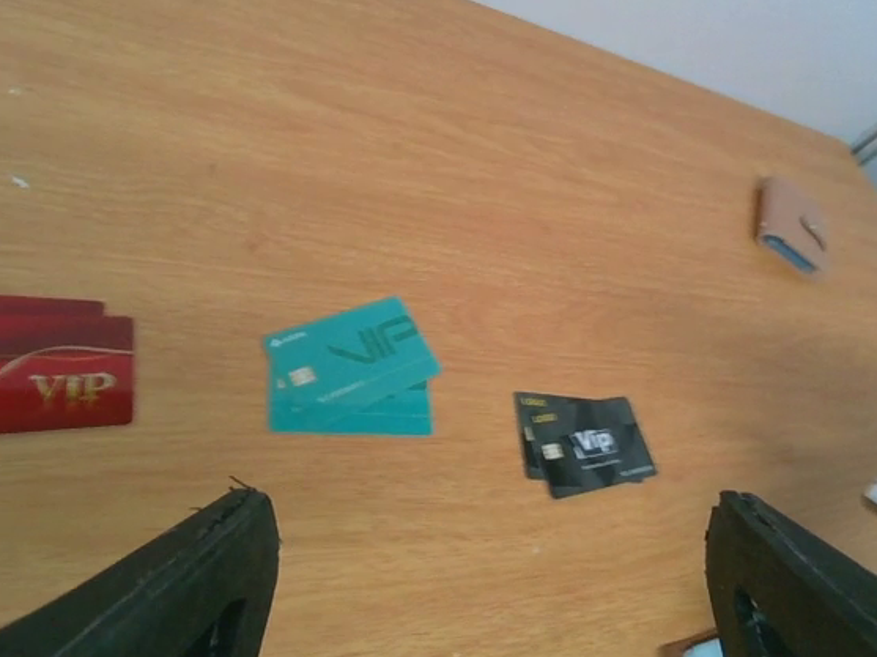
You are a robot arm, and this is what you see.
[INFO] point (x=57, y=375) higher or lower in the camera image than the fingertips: higher
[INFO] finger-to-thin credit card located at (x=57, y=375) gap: 24.7 centimeters
